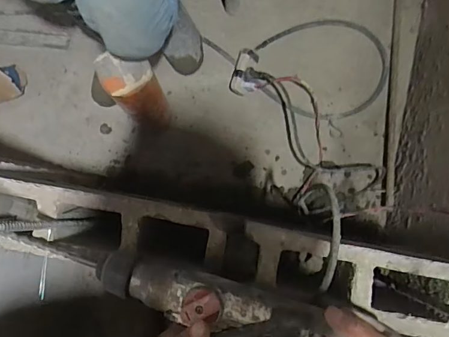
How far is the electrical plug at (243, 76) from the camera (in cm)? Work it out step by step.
Edges: (245, 48), (241, 96)
True size: about 13.1 cm
Size in the image = sqrt((245 - 241)^2 + (96 - 48)^2) = 48 px
Focal length: about 420 px
Distance = focal length * true size / size in the image = 420 * 13.1 / 48 = 114.6 cm
